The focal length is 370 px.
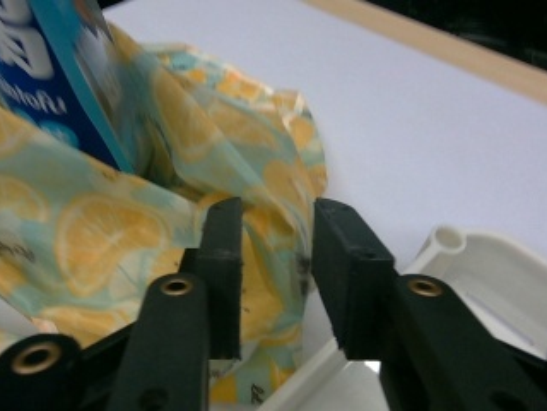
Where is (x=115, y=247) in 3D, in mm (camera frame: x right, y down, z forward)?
(-68, 18, 156)

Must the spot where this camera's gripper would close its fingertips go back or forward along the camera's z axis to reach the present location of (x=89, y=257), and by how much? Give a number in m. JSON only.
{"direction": "forward", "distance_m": 0.043}

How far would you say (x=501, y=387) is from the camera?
0.049m

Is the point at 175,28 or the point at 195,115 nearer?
the point at 195,115

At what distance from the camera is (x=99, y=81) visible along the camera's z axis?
0.128 metres

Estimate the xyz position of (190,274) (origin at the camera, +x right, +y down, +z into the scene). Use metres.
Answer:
(-0.016, 0.013, 0.071)

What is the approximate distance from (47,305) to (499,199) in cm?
27.0

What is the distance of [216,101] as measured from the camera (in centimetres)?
14.9

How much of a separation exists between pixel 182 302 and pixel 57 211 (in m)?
0.117

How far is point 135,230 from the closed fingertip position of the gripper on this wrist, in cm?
7.2

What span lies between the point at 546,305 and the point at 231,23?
1.228 ft

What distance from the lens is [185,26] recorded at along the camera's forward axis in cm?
39.8

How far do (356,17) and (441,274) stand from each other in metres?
0.350

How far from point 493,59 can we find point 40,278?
0.443 meters

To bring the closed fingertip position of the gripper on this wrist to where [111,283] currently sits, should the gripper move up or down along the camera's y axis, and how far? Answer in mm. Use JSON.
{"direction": "down", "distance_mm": 27}

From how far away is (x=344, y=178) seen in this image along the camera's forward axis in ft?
0.857

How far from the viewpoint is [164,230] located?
0.153 meters

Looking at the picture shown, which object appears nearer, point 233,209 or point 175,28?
point 233,209

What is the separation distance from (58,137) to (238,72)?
0.672 ft

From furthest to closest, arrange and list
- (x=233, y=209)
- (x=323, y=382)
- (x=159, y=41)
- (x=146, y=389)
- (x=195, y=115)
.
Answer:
(x=159, y=41) > (x=323, y=382) > (x=195, y=115) > (x=233, y=209) > (x=146, y=389)

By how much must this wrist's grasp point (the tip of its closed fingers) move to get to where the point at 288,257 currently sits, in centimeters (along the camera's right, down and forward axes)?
(0.5, 1.2, 2.0)

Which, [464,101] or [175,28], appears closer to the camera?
[464,101]

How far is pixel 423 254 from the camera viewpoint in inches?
7.20

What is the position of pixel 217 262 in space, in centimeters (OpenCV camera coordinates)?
(-1.1, 1.1, 7.3)

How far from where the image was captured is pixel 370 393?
175mm

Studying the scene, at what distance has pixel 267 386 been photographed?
155mm

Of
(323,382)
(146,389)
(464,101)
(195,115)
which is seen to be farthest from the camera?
(464,101)
